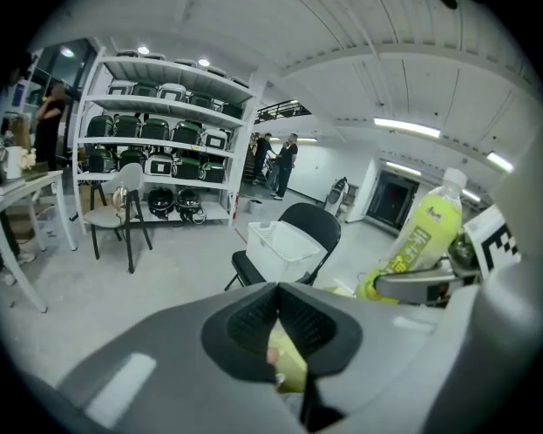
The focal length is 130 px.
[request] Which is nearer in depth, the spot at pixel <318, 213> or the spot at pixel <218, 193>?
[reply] The spot at pixel <318, 213>
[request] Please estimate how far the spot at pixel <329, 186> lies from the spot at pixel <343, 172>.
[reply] 0.72 metres
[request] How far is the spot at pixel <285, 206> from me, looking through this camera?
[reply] 3.35 metres
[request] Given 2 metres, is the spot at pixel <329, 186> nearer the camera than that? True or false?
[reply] False
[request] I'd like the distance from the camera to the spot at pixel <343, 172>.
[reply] 4.03 metres
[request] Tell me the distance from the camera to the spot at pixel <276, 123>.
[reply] 4.73 metres
